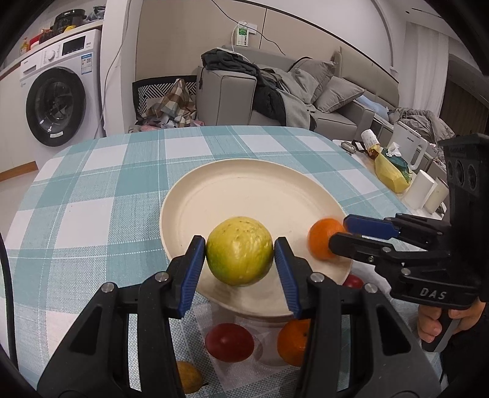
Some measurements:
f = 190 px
Query: How far away from the viewer does the cream plate sit, in inches? Leave out the unit.
Result: 10
Query: Depth to the red fruit at (229, 341), please. Use inches. Leave out the unit.
Result: 3
Query: Tell me how far into the scene the yellow-green round fruit at (240, 251) sits, measured from the camera. Use inches. Leave out the unit.
Result: 4
